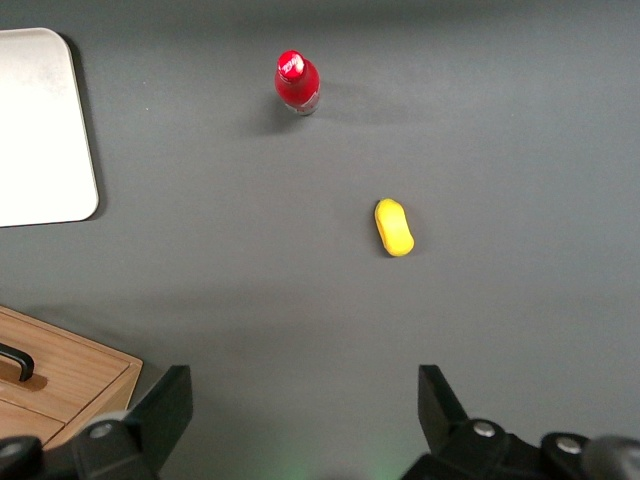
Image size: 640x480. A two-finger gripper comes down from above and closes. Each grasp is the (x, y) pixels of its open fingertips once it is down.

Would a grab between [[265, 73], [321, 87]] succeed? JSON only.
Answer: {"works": true}

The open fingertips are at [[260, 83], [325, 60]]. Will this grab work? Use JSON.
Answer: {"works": true}

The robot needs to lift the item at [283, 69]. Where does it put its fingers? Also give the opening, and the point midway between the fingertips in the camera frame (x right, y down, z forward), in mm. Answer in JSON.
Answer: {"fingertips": [[264, 74], [321, 86]], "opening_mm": 64, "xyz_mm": [-35, -179, 427]}

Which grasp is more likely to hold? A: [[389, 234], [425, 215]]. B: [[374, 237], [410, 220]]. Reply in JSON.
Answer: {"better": "B", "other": "finger_hits_object"}

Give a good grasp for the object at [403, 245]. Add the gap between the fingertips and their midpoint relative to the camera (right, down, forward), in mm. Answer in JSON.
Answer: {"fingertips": [[372, 232], [410, 220]], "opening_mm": 59, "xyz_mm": [98, -20, 568]}

